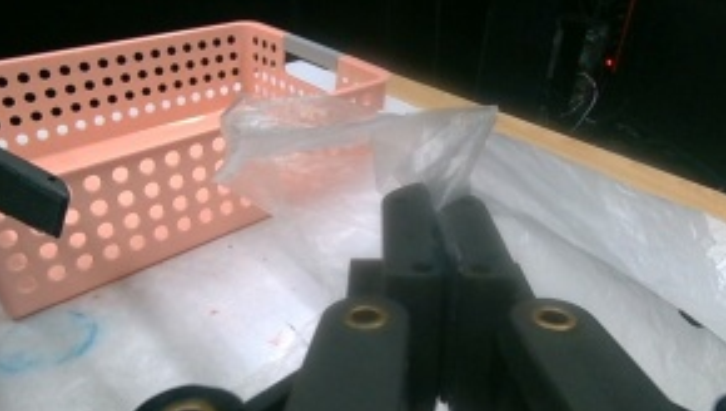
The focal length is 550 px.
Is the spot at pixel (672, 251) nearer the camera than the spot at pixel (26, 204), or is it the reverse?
the spot at pixel (26, 204)
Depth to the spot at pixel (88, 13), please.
95.4 centimeters
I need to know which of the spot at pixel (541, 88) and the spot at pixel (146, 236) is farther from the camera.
the spot at pixel (541, 88)
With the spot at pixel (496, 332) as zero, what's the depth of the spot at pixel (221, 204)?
28.0 centimeters
